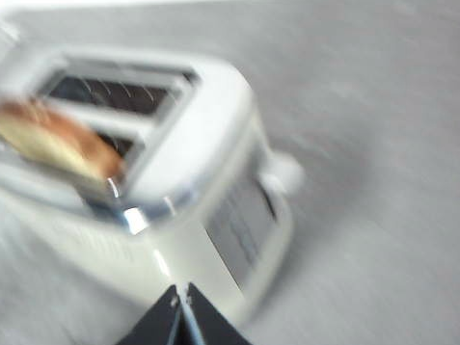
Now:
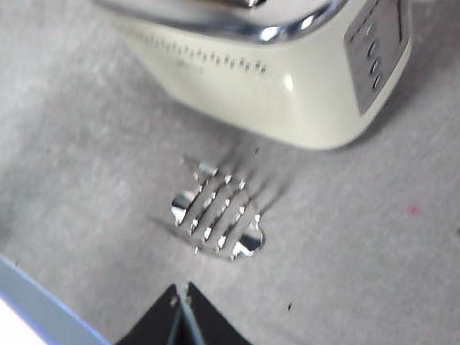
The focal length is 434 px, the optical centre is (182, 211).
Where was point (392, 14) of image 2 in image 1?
[261, 203]
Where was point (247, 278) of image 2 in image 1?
out of view
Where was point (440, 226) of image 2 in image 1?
out of view
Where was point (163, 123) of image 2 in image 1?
[60, 289]
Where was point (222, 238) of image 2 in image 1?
out of view
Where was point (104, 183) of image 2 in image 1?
out of view
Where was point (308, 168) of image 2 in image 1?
hidden
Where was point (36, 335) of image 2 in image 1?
out of view
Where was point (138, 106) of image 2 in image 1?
[37, 269]
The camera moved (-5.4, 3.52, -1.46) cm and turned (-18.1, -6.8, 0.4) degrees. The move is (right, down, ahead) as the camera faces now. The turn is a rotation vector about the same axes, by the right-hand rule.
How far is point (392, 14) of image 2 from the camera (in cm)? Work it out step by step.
In image 1: (261, 203)
Lens distortion: small
Without the rotation = (261, 203) rotated by (18.1, 6.8, -0.4) degrees = (322, 57)
Disparity in x = 322 − 392 = -70 px
Pixels from centre = 322 − 182 = 140 px
Depth = (focal length × move right − pixels from centre × move ahead) ÷ disparity = (434 × (-5.4) − 140 × (-1.46)) ÷ (-70) = (-2343.6 − (-204.4)) ÷ (-70) = -2139.2 ÷ (-70) = 30.6 cm
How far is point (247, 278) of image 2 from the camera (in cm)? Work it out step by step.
In image 1: out of view, so can't triangulate
Depth ≈ 41.0 cm
